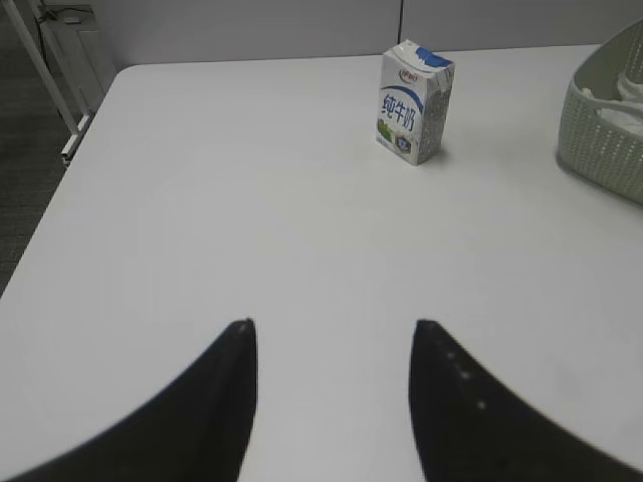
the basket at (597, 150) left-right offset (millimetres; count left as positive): -244
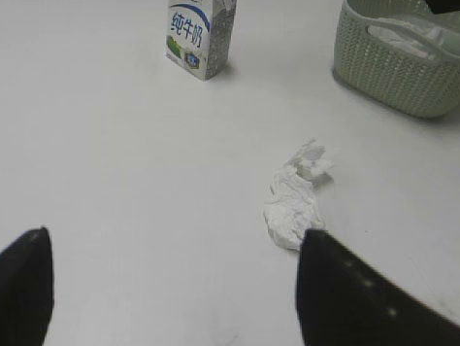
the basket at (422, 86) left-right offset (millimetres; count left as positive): -237
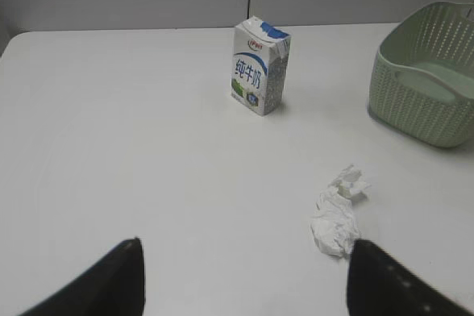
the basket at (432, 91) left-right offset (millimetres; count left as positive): -213
